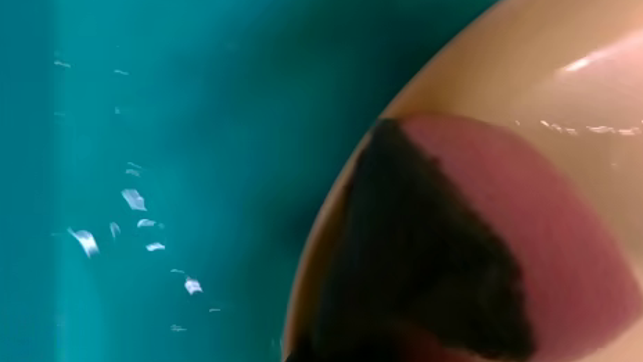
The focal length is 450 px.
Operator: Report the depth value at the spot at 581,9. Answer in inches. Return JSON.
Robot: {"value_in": 3.3}
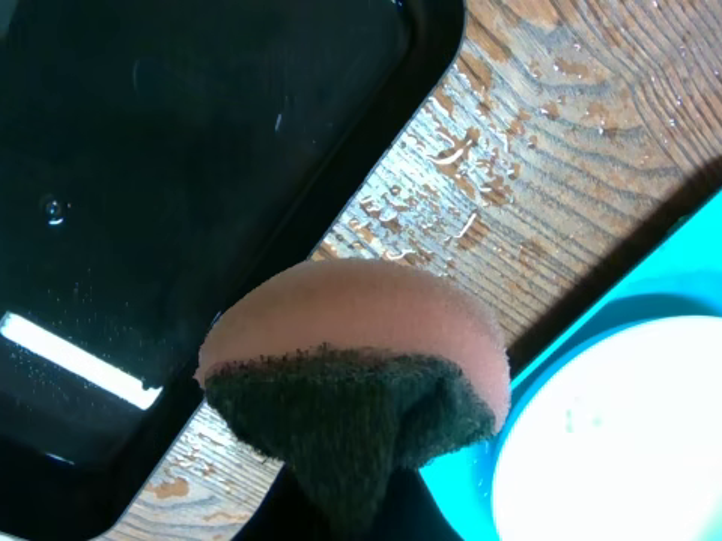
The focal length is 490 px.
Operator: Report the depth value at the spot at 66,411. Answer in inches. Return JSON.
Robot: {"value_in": 8.6}
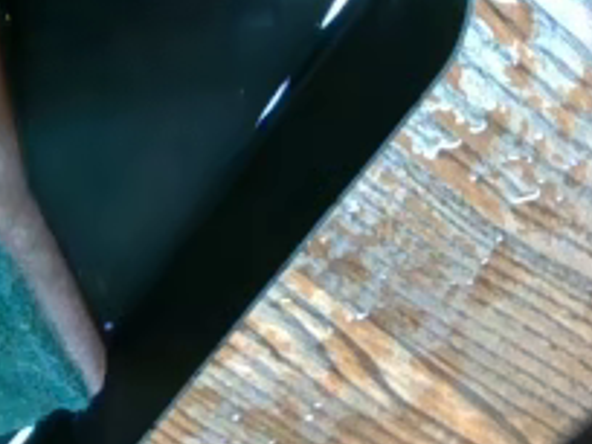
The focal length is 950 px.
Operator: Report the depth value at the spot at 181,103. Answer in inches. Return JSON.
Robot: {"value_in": 8.5}
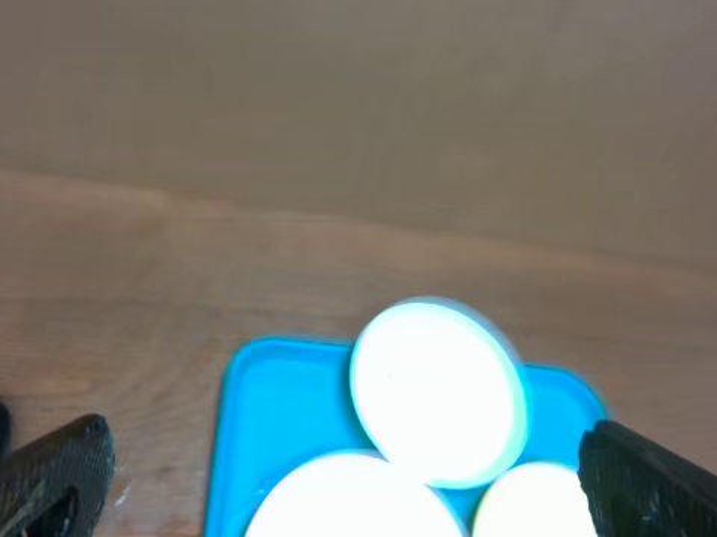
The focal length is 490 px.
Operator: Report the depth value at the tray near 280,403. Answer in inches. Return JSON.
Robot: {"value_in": 17.6}
